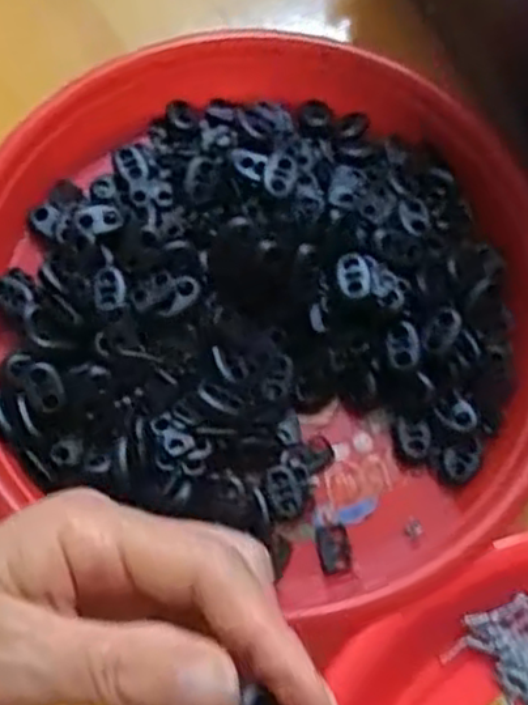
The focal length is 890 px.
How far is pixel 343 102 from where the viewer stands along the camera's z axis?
396mm

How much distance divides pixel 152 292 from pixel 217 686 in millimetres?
168

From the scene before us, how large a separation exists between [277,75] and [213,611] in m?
0.256

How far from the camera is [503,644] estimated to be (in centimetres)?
32.2

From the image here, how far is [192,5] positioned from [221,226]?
0.544 feet

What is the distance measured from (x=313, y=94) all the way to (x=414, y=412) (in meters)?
0.150

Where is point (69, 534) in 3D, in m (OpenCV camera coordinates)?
(-0.051, 0.047, 0.228)

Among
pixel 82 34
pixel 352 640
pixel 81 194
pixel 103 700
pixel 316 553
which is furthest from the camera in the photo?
pixel 82 34

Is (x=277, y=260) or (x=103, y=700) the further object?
(x=277, y=260)

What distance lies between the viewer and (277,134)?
36.9 cm

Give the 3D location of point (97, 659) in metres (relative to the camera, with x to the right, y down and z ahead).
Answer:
(-0.040, 0.074, 0.208)

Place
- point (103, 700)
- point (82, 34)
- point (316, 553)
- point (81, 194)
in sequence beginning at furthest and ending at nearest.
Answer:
point (82, 34) → point (81, 194) → point (316, 553) → point (103, 700)

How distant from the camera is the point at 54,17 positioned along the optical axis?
0.423 metres

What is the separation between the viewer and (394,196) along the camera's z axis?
358 millimetres

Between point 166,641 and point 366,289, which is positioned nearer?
point 166,641

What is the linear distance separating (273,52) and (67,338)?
155mm

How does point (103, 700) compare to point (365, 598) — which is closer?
point (103, 700)

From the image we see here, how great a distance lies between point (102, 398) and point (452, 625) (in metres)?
0.153

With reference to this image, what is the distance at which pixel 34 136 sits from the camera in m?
0.364

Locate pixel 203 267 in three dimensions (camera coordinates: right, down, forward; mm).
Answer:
(-24, -33, 343)

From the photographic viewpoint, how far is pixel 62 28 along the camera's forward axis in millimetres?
428

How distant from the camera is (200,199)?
1.172 ft

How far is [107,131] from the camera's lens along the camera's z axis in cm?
38.5
